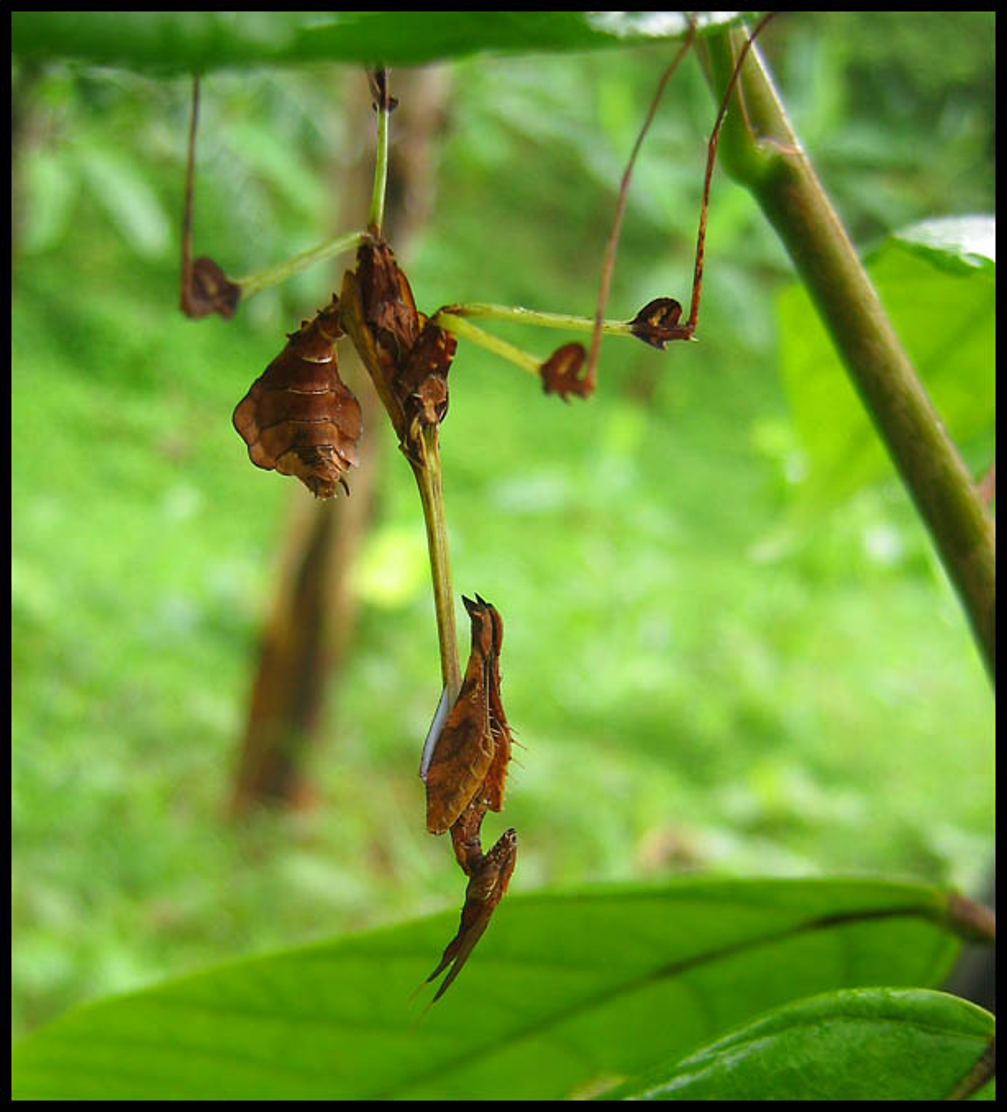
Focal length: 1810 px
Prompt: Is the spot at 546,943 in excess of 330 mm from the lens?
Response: Nope.

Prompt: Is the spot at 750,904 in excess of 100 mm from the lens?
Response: Yep.

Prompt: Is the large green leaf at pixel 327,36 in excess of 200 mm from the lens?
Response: Nope.

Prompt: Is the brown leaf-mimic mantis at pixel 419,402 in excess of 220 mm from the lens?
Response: Nope.

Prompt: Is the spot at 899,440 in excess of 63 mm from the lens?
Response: Yep.

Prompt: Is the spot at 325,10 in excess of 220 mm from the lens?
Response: Nope.

